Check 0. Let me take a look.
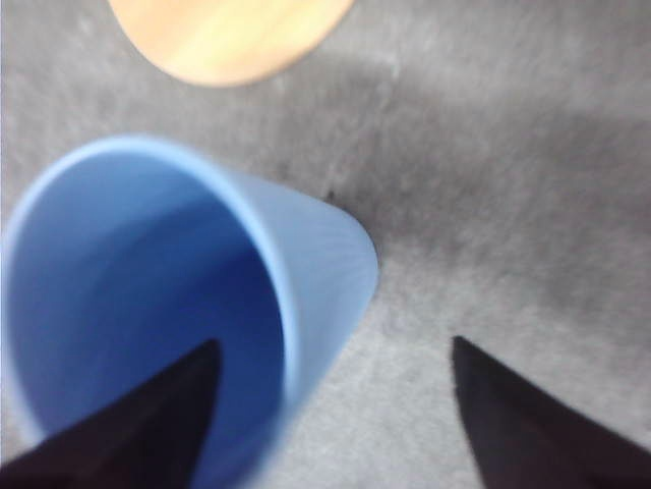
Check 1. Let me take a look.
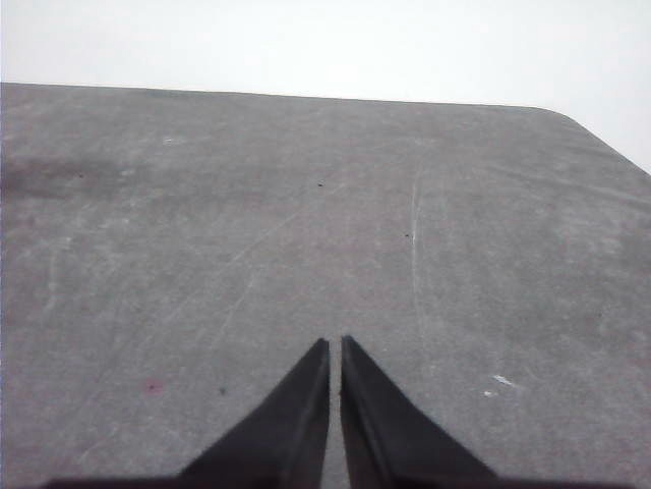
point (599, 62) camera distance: 26 inches
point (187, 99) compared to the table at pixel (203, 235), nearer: the table at pixel (203, 235)
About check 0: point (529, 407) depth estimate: 3 inches
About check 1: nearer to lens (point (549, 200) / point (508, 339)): point (508, 339)
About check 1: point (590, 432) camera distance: 9 inches
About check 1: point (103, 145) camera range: 19 inches
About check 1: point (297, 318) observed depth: 12 inches
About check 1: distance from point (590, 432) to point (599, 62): 24 inches
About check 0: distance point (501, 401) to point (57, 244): 5 inches
